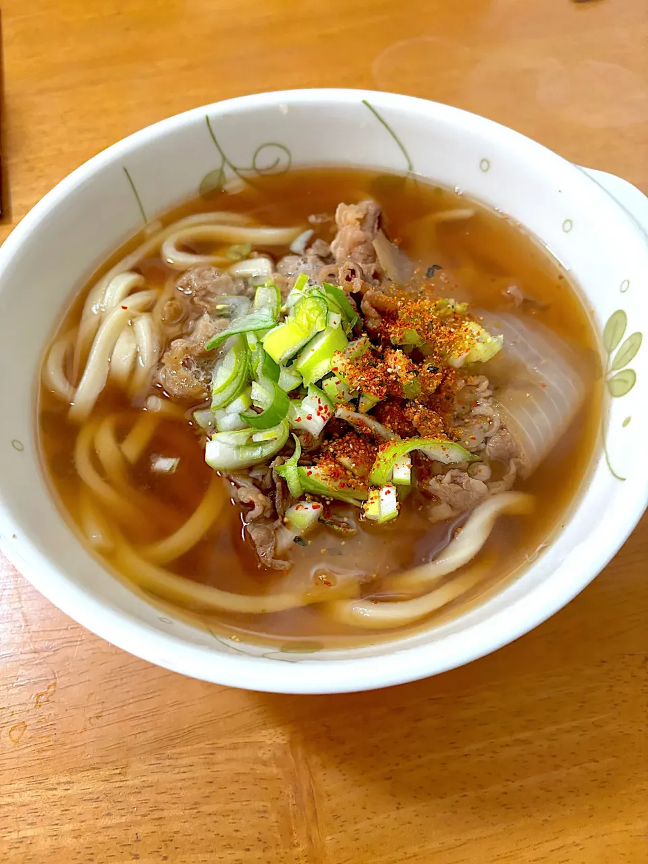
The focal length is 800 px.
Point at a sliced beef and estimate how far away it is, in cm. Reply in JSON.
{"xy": [355, 244], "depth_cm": 24.9}
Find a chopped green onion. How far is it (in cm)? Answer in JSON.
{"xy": [416, 444], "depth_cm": 21.1}
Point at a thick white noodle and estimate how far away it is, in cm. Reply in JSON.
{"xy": [216, 595], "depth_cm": 21.3}
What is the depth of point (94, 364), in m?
0.241
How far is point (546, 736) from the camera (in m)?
0.197
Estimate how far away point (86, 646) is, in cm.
21.1
